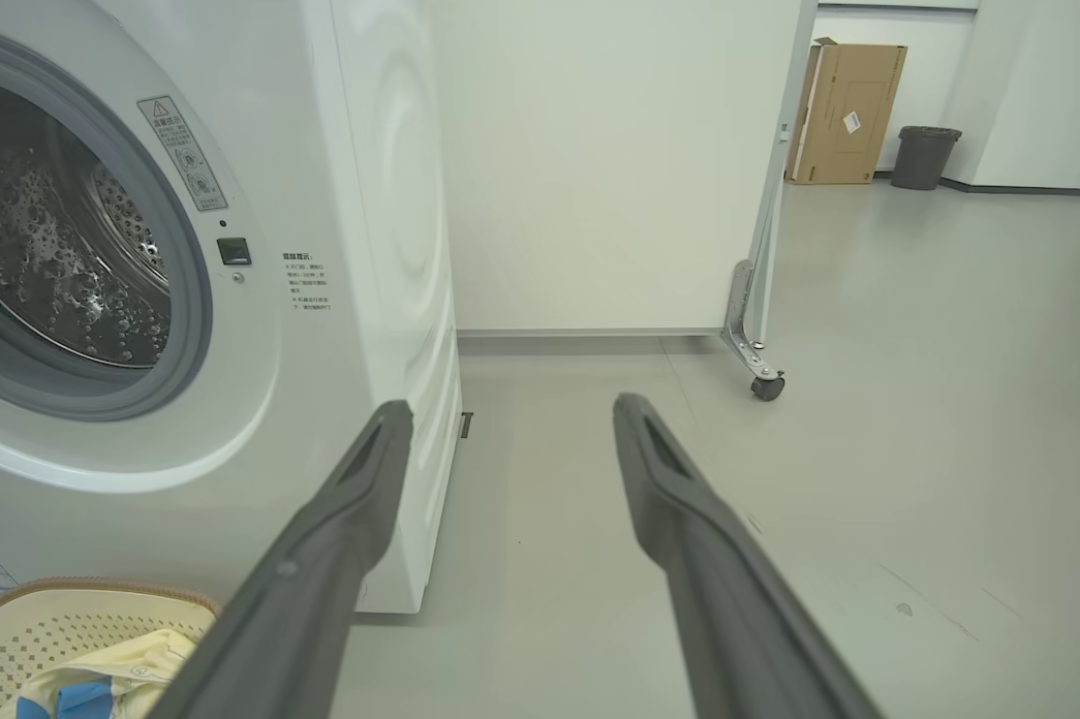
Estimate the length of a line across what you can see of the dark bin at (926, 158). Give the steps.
Real span ≈ 25.5 cm
Edge pixels: (897, 153), (945, 162)
Span in pixels = sqrt((945 - 897)^2 + (162 - 153)^2) = 49 px
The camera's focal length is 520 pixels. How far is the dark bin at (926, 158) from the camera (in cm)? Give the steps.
Distance = focal length * real span / span in pixels = 520 * 25.5 / 49 = 270.6 cm
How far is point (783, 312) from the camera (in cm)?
132.1
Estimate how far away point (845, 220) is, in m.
2.037
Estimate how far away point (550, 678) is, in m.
0.543
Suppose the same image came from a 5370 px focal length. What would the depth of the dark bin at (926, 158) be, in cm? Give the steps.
Distance = focal length * real span / span in pixels = 5370 * 25.5 / 49 = 2794.6 cm
